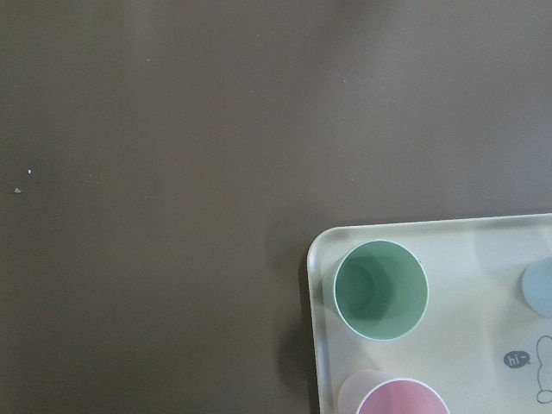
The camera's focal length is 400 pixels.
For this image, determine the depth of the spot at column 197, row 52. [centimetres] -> 41.7 centimetres.
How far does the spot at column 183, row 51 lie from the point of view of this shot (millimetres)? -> About 416 millimetres from the camera.
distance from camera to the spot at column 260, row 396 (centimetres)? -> 36.4 centimetres from the camera.
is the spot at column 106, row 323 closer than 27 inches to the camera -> yep
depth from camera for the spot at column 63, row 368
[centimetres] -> Its depth is about 35.1 centimetres.
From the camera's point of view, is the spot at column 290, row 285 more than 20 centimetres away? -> yep
